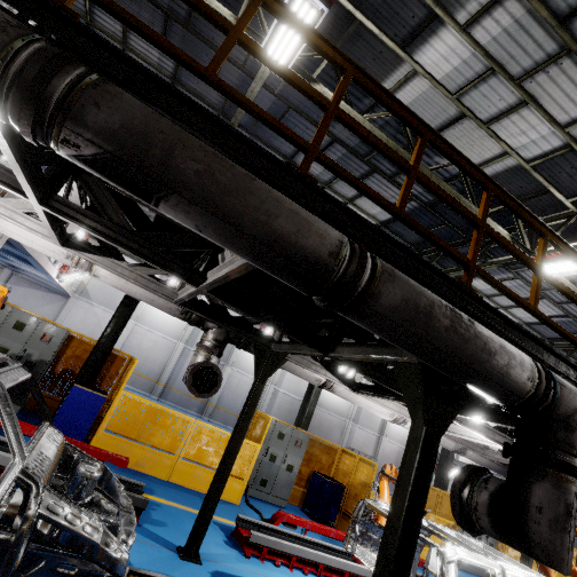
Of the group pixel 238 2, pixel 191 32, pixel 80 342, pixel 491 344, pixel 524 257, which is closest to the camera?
pixel 491 344

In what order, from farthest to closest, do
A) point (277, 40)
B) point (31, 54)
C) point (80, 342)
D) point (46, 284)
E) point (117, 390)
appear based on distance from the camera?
1. point (46, 284)
2. point (80, 342)
3. point (117, 390)
4. point (277, 40)
5. point (31, 54)

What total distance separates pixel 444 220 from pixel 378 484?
722cm

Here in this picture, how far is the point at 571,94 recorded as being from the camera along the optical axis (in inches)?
249

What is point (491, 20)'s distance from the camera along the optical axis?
18.7 ft

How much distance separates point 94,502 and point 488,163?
945 cm

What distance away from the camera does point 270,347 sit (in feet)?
22.9

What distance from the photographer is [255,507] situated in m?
10.3

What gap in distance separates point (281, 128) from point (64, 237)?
4419mm

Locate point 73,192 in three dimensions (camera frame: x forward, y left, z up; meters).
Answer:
(4.93, 2.97, 1.33)

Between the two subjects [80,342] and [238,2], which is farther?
[80,342]

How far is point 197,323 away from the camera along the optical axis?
21.7ft

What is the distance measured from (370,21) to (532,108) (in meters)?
3.45

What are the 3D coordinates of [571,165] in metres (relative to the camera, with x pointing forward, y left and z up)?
(7.60, -5.88, 2.58)

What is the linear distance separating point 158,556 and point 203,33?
9.95 m

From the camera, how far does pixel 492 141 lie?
25.5 feet

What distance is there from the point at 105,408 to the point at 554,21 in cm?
1246

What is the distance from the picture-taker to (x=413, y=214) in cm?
1111

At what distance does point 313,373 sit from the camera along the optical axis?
7423 mm

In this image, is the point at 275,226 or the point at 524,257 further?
the point at 524,257

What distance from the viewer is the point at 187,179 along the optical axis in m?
1.97

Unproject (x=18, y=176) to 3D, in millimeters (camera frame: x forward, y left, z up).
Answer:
(3180, 2418, 1004)

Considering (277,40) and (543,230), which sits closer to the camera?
(543,230)
